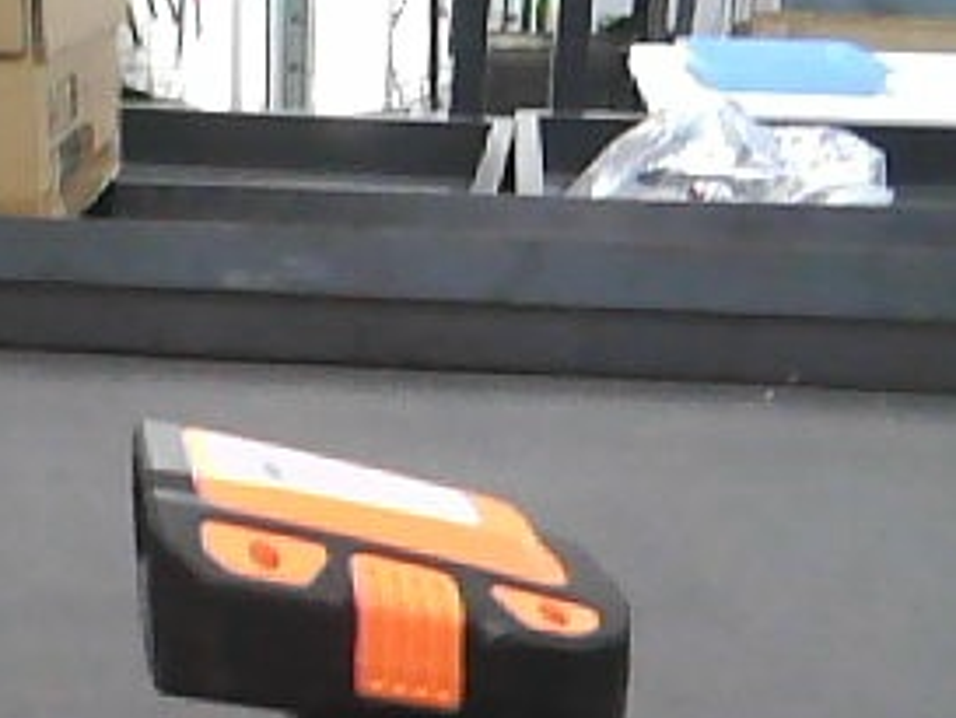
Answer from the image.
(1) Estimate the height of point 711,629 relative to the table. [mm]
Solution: about 0 millimeters
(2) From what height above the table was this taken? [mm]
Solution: about 307 millimeters
